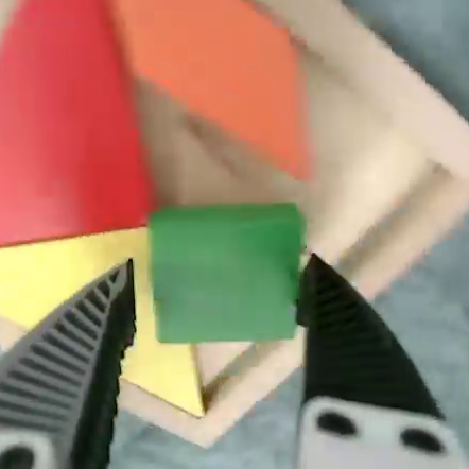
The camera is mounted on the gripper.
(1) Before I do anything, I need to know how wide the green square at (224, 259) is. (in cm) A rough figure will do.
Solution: 4cm.
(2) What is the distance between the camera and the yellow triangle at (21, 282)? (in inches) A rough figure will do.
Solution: 5in.
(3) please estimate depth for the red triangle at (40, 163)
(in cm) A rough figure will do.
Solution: 11cm.
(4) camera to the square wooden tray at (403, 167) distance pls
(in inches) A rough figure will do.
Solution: 5in.
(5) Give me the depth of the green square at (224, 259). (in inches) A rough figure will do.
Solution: 5in.
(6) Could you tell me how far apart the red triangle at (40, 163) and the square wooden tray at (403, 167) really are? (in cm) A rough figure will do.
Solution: 9cm.
